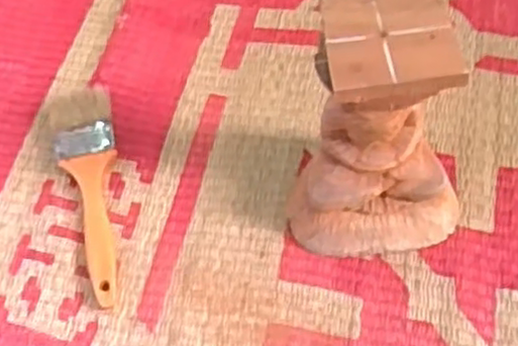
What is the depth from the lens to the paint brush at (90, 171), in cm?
57.1
